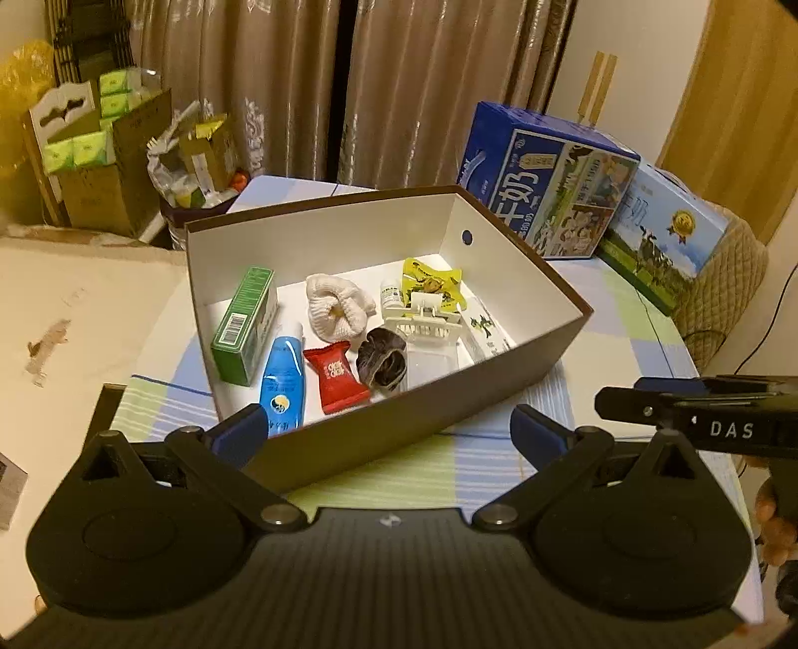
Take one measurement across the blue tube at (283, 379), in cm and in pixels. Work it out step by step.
Actual span ≈ 4.1 cm
Edge pixels: (262, 378), (304, 380)
Apparent span = sqrt((304 - 262)^2 + (380 - 378)^2) = 42 px
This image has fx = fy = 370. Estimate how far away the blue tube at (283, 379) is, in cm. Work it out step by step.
Depth = focal length * actual span / apparent span = 370 * 4.1 / 42 = 36.1 cm
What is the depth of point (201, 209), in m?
0.953
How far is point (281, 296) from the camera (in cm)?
44.1
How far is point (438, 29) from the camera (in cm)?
106.1
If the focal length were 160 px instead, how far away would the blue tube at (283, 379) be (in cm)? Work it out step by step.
Depth = focal length * actual span / apparent span = 160 * 4.1 / 42 = 15.6 cm
